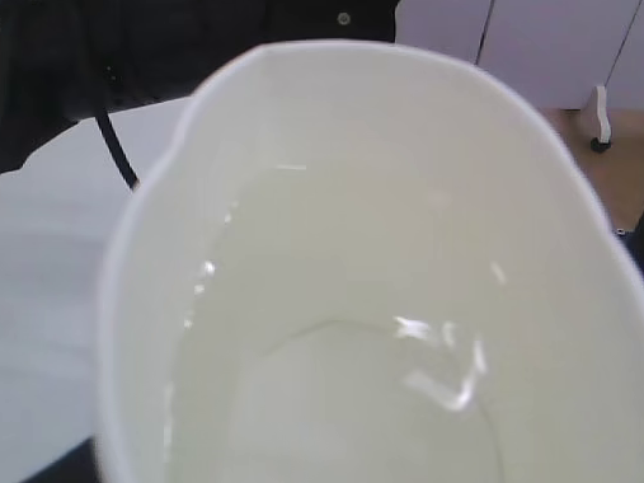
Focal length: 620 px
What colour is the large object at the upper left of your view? Black
What depth does the camera see the table @ [29, 303] at in metres? No need to be exact. 0.41 m.
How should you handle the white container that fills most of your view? Keep it upright and move it slowly, in case there is liquid inside that could spill.
Which of the spot at [623, 73] or the spot at [71, 432] is the shorter distance from the camera? The spot at [71, 432].
Estimate how far from the lens the spot at [515, 41] is. I need it in metres. No need to be exact. 1.85 m.
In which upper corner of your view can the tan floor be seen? The upper right corner
How far do you reckon the spot at [612, 12] is from the table @ [29, 303] in metres? No need to be exact. 1.90 m.
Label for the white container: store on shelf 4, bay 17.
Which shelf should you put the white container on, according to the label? The label says to put it on shelf 4.
